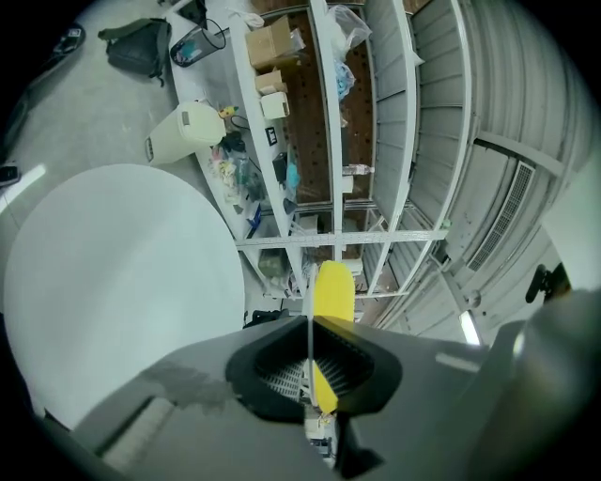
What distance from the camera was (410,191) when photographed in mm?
1237

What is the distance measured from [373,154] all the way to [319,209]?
765 mm

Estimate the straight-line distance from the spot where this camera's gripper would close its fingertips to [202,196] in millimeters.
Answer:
314

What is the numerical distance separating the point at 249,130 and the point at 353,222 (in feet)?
4.636

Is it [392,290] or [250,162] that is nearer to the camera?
[250,162]

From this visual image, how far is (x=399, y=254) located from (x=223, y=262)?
189.5cm

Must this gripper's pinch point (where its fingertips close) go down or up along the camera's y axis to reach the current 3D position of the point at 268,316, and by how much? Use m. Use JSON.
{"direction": "down", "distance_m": 0.457}

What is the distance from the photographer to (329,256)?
2083mm

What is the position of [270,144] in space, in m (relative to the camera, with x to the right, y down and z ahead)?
(-0.204, -0.612, 0.761)

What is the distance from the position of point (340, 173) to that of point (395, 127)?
0.538 metres

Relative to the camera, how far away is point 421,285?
1.831 metres

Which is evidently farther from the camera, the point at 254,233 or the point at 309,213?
the point at 309,213

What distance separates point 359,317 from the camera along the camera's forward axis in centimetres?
219.8

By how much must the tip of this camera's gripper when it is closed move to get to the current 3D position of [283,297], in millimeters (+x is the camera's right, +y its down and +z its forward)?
(-266, 620, 1569)

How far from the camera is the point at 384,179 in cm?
101.5

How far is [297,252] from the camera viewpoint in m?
1.404

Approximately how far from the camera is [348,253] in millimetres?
2030

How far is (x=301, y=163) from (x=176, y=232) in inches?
53.06

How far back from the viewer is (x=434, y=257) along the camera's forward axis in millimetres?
1561

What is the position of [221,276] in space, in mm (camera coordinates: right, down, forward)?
(-203, 83, 315)

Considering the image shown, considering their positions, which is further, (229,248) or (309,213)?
(309,213)

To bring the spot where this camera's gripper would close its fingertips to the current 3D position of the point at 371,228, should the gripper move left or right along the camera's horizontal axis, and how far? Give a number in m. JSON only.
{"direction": "right", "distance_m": 0.526}

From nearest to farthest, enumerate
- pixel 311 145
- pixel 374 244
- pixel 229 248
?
1. pixel 229 248
2. pixel 311 145
3. pixel 374 244

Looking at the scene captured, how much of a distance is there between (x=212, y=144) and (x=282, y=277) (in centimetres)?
130.1

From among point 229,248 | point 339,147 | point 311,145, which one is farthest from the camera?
point 311,145

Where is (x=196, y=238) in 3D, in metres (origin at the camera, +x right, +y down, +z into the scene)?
(-0.220, -0.010, 0.251)

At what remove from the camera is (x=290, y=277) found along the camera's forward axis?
1520mm
